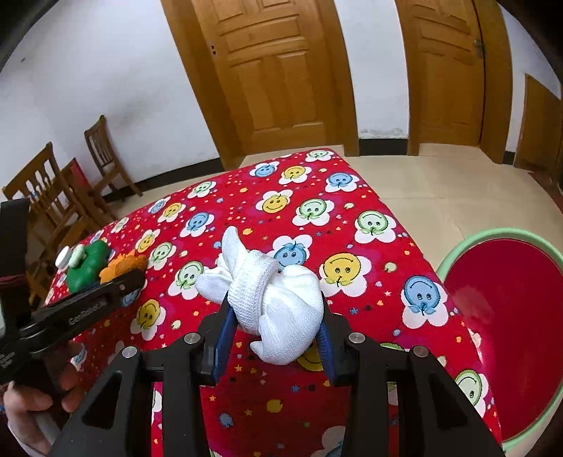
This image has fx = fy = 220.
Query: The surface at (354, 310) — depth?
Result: 121 millimeters
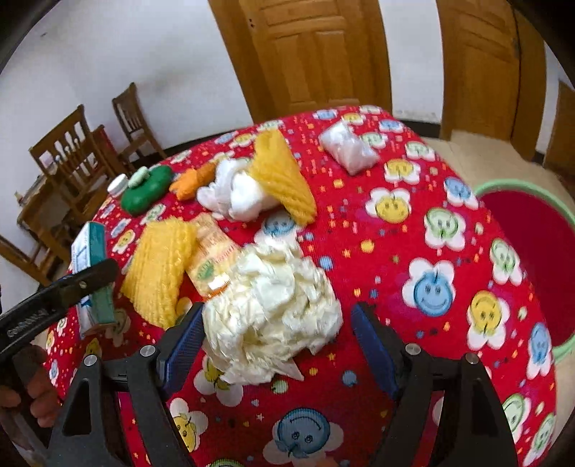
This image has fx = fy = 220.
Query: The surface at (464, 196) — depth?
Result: 139 millimeters
